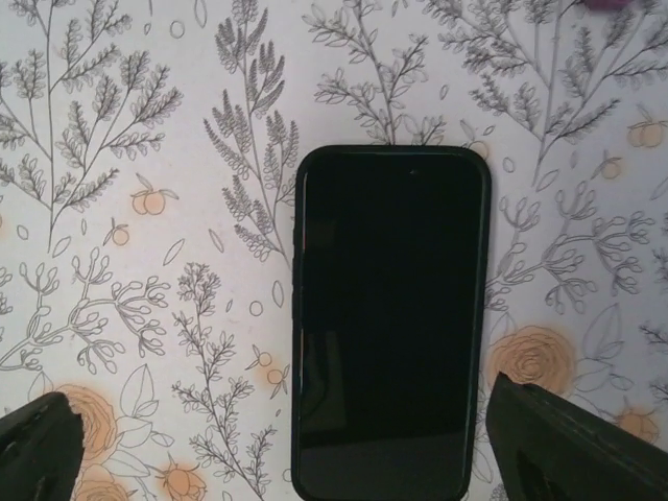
Relative to my fingers, the black phone case @ <330, 150> is on my right.
Pointing the TCP at the black phone case @ <330, 150> means moving it in the image up.
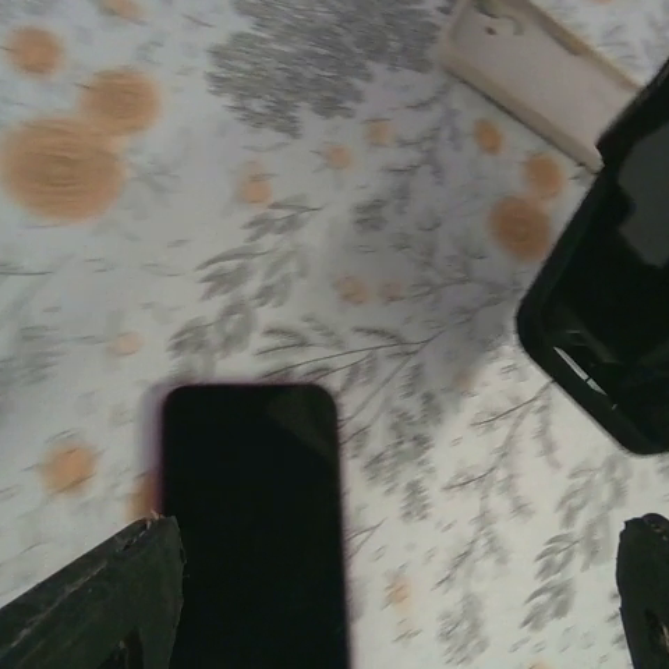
Relative to my fingers, the beige case @ <509, 49> is on my right.
Pointing the TCP at the beige case @ <509, 49> means moving it in the image up.
